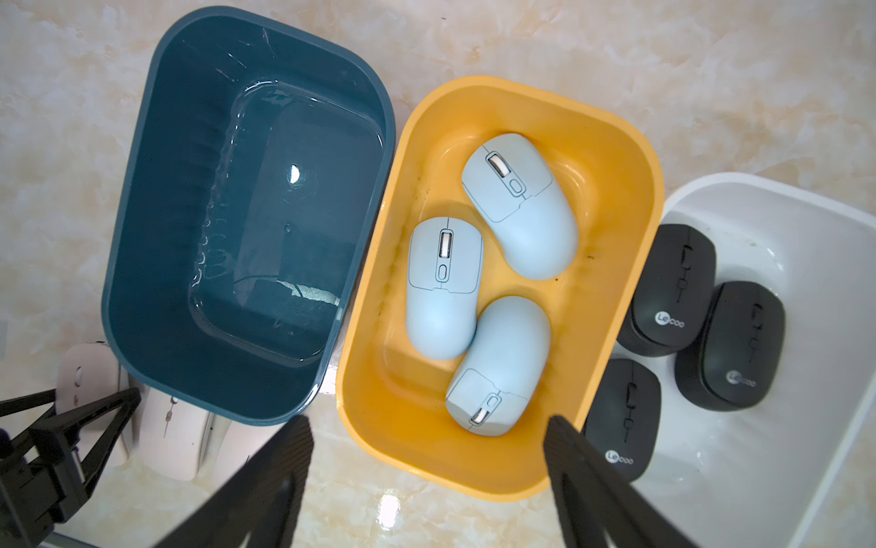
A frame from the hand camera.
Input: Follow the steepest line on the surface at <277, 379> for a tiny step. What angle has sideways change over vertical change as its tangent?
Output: 5 degrees.
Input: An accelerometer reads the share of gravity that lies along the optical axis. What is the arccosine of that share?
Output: 7 degrees.
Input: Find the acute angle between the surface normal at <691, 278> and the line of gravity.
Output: 16 degrees.
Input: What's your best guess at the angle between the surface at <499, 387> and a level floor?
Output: 7 degrees.
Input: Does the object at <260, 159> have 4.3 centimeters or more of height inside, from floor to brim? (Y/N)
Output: Y.
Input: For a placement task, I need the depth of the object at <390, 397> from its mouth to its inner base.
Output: 6.4 centimeters.
